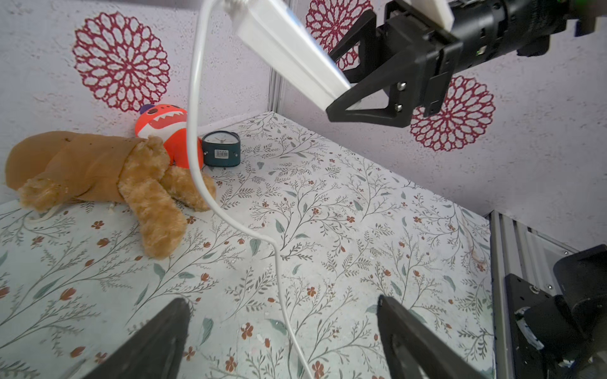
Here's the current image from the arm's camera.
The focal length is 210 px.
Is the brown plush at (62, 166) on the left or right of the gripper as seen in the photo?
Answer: Measured against the claw, the brown plush at (62, 166) lies left.
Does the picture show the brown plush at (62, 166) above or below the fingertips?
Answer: In the picture, the brown plush at (62, 166) is above the fingertips.
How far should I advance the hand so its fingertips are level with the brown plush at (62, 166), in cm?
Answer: Moving straight along its axis, the tool tip reaches the level of the brown plush at (62, 166) after 20.8cm.
